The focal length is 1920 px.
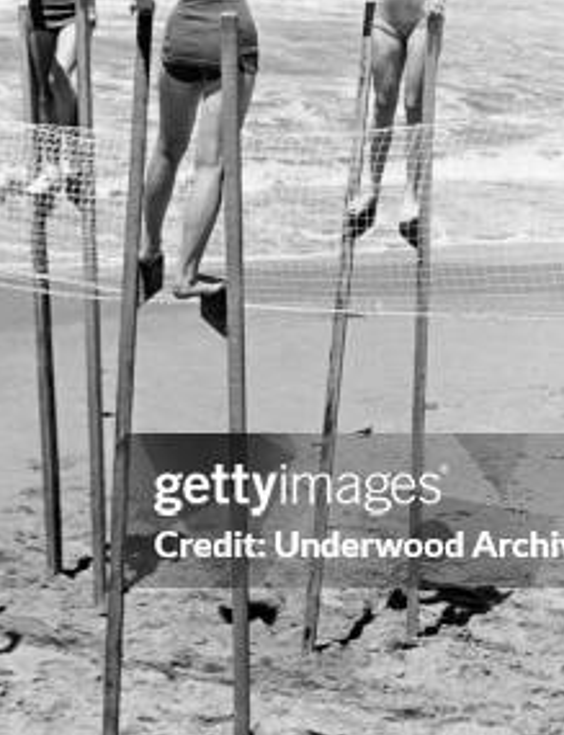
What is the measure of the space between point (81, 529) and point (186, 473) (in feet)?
2.72

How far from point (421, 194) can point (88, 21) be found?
1.55 meters

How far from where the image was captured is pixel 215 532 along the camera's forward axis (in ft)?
30.7

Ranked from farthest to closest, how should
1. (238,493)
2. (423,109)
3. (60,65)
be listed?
1. (60,65)
2. (423,109)
3. (238,493)

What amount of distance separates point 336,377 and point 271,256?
6.07m

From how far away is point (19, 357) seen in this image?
11382mm

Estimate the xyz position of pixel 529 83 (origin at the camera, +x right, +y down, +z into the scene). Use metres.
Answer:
(2.84, -3.25, 22.15)

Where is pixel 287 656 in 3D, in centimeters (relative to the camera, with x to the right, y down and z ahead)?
(2, 119, 805)

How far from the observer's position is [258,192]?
15616mm

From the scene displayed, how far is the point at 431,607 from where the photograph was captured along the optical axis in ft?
28.2

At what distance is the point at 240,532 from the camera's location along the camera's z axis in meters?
6.21

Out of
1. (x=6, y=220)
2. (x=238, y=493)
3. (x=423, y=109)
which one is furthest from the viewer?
(x=6, y=220)

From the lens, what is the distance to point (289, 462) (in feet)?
32.9

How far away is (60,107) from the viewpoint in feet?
29.8

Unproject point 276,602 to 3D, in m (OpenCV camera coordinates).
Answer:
(-0.03, 1.04, 8.66)

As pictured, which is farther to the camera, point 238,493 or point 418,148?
point 418,148

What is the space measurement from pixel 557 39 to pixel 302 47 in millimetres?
4603

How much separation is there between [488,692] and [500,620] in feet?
2.49

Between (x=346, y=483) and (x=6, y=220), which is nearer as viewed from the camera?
(x=346, y=483)

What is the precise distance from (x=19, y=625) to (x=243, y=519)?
2271 millimetres

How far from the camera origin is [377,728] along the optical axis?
7387 millimetres

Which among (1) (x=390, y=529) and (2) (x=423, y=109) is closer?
(2) (x=423, y=109)

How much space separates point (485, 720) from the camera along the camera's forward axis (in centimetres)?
747
